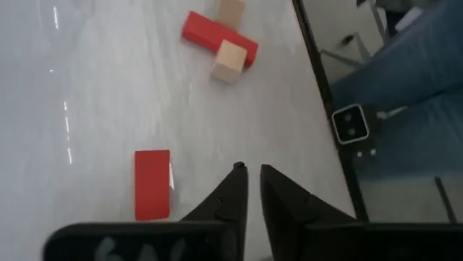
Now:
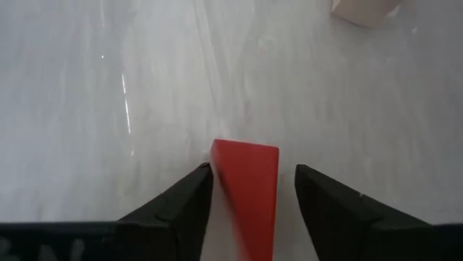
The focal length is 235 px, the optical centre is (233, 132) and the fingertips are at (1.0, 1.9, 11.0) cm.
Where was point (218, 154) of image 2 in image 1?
[138, 161]
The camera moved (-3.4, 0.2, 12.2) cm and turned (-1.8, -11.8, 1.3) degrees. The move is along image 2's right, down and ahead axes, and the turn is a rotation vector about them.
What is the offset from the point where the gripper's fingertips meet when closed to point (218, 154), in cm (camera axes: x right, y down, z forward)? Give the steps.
Match in image 1: (138, 161)
Lens distortion: small
Without the rotation = (138, 161) rotated by (1.8, 11.8, -1.3) degrees = (191, 154)
Disparity in x = 191 - 218 = -27 px
Pixels from centre = 191 - 233 = -42 px
Depth = (focal length × move right - pixels from centre × move ahead) / disparity = (235 × (-3.4) - (-42) × 12.2) / (-27) = (-799 - (-512.4)) / (-27) = -286.6 / (-27) = 10.6 cm
Right of the camera = (x - centre x) × depth / focal length = (218 - 233) × 10.6 / 235 = -0.7 cm
Down from the camera = (y - centre y) × depth / focal length = (154 - 132) × 10.6 / 235 = 1.0 cm
From the fingertips = (right, down, depth) - fingertips = (-0.7, 1.0, 10.6) - (1.0, 1.9, 11.0) = (-1.7, -0.9, -0.4) cm
Between the fingers? maybe
